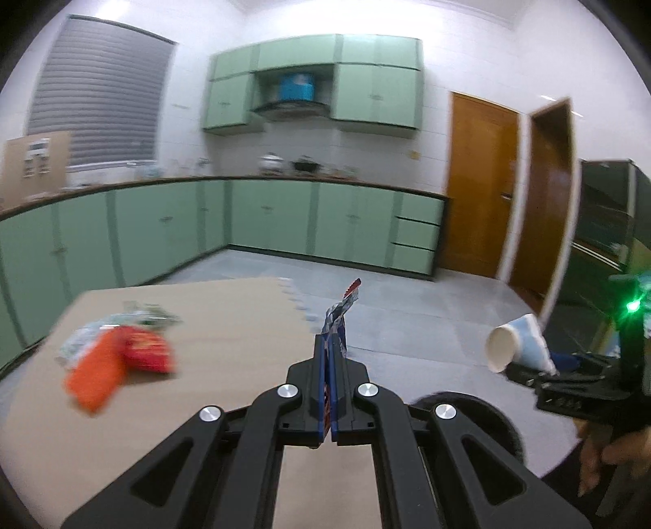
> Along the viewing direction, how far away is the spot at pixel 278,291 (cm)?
53.1
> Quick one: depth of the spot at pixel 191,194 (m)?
1.778
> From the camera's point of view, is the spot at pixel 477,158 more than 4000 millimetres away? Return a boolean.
false
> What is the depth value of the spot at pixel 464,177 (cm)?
216.4
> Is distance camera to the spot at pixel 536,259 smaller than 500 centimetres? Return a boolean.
true
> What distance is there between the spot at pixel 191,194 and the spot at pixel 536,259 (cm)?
348.1
